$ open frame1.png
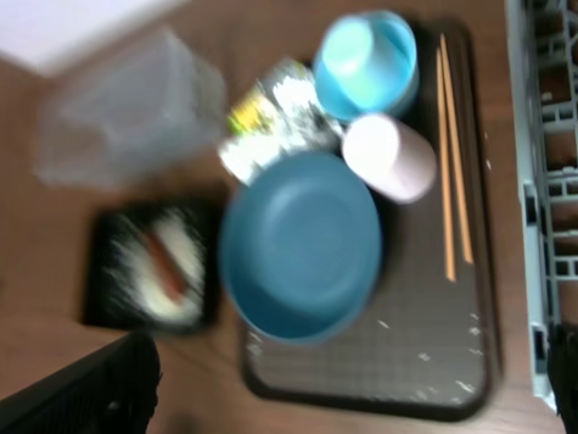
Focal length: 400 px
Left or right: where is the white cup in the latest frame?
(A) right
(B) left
(A)
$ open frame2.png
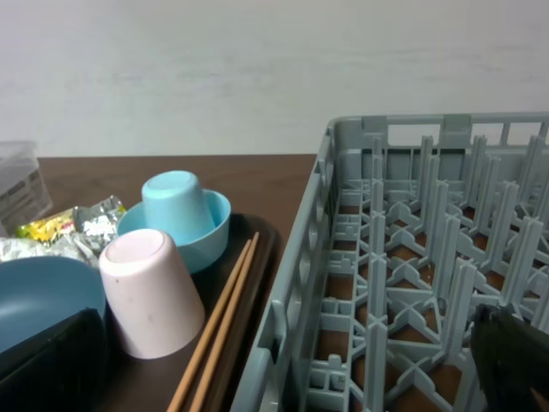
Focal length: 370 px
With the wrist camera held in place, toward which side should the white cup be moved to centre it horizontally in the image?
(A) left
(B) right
(B)
